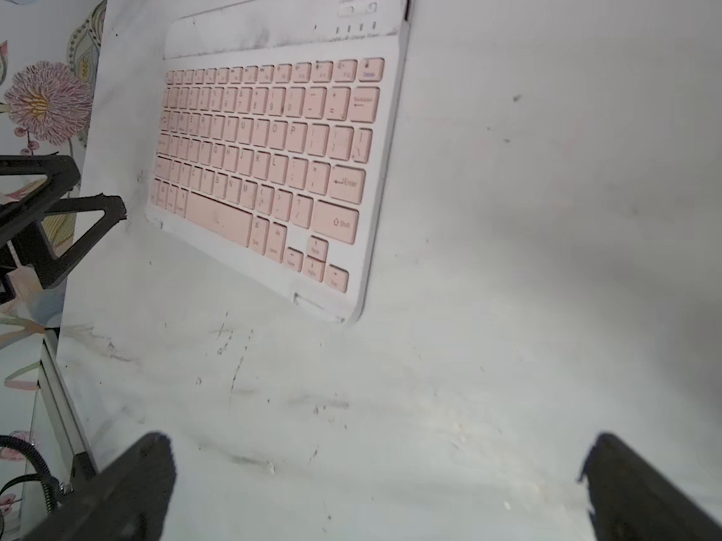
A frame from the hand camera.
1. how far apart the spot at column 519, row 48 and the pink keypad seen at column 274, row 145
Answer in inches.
5.6 inches.
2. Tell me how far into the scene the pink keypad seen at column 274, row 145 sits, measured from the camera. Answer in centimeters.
23.6 centimeters.
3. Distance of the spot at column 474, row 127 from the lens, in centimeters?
15.2 centimeters.
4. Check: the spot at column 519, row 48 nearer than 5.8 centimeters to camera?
No.
